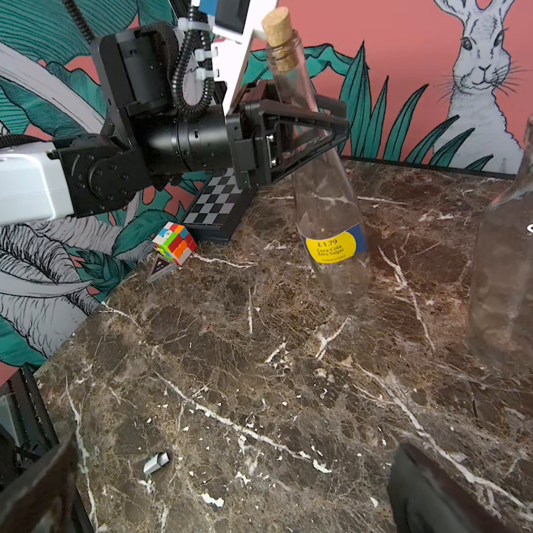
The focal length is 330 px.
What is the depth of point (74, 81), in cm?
61.9
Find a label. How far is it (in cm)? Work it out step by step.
Pixel: (331, 251)
Opposite edges: (310, 253), (365, 238)
Apparent size = sqrt((365 - 310)^2 + (253 - 238)^2) = 57 px
True size ≈ 6.1 cm
Depth = focal length * true size / apparent size = 330 * 6.1 / 57 = 35.3 cm
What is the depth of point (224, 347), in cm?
51.5
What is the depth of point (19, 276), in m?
0.658
